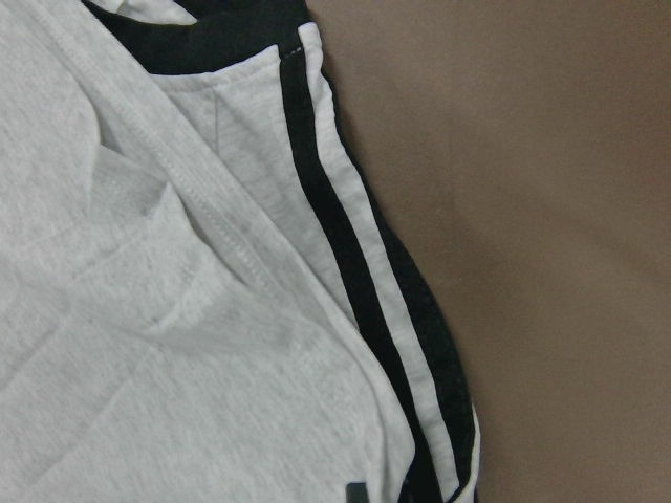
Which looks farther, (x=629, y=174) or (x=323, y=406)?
(x=323, y=406)

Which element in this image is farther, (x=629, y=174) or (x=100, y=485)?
(x=100, y=485)

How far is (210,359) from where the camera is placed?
0.202 meters

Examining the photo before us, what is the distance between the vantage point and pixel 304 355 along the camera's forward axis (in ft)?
0.630

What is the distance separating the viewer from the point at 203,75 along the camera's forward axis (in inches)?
7.70

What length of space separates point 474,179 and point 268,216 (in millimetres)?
80

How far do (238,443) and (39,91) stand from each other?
173mm

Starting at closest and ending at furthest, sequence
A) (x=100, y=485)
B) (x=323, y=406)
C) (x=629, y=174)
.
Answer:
(x=629, y=174) < (x=323, y=406) < (x=100, y=485)

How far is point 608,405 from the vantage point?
0.578ft

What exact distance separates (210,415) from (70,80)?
6.07 inches

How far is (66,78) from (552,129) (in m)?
0.198

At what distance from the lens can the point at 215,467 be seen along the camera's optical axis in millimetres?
203

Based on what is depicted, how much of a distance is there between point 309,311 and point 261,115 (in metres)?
0.080

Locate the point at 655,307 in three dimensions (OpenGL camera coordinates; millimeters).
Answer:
(113, -20, -171)

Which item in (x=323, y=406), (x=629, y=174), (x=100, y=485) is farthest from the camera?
(x=100, y=485)

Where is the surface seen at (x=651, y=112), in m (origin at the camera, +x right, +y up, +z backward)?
(0.109, 0.048, -0.167)

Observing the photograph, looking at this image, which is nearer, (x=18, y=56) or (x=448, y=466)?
(x=448, y=466)

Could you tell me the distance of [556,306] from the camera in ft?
0.582

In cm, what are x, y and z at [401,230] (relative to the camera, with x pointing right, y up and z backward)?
(2.5, 0.8, -18.6)

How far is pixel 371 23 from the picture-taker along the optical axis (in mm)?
183

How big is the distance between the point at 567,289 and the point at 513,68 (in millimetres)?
83

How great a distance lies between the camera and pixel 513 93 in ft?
0.576

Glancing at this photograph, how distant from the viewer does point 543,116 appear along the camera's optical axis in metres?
0.174
